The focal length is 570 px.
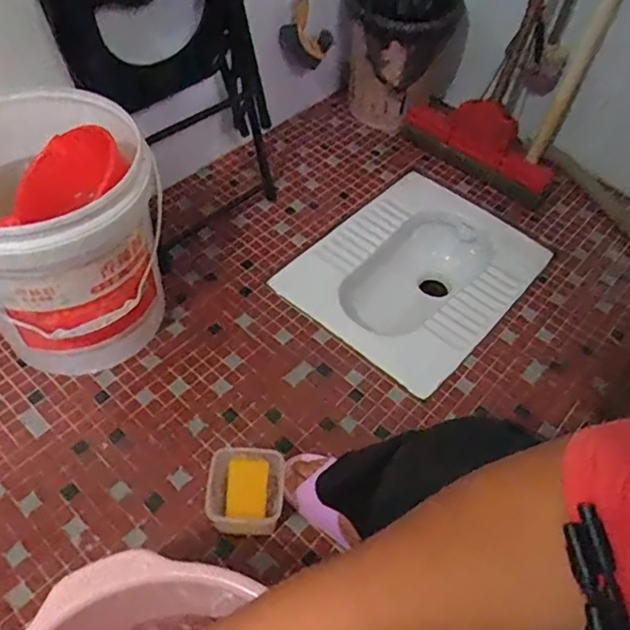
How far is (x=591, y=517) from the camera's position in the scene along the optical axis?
0.297 meters

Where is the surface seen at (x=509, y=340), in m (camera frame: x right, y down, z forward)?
(0.355, 0.047, 1.047)

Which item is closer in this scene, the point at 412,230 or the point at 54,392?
the point at 54,392

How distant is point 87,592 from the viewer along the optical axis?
0.584 m

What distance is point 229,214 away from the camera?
1.178 m

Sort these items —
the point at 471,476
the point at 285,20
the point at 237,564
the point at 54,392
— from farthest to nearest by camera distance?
the point at 285,20
the point at 54,392
the point at 237,564
the point at 471,476

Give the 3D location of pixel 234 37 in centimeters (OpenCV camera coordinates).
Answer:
(-13.8, -47.7, 98.6)

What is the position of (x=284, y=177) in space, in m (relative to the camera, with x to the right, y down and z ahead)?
(-0.066, -0.300, 1.247)

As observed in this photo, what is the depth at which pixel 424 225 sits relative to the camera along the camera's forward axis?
1.242m

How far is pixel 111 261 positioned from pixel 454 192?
30.87 inches

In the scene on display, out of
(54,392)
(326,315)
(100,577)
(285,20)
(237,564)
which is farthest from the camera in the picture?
(285,20)

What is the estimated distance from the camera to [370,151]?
128.9 centimetres

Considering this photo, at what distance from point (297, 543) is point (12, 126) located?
0.729 m

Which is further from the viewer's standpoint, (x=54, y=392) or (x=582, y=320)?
(x=582, y=320)

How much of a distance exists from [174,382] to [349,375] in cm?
29.7

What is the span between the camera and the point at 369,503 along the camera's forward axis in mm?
665

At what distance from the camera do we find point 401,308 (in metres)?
1.360

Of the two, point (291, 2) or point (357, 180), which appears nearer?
point (291, 2)

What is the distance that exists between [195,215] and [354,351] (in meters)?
0.470

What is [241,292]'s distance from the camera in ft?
3.549

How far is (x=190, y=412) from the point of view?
0.930 meters

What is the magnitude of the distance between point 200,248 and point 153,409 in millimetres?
352

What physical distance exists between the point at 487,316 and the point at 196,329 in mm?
541
